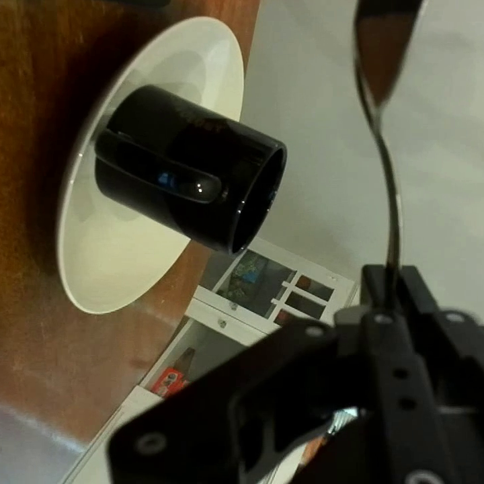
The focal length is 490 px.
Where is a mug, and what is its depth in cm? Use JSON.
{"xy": [190, 167], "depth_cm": 26.4}
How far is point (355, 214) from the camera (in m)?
2.24
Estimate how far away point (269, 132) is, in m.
2.14
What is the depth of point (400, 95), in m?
1.80
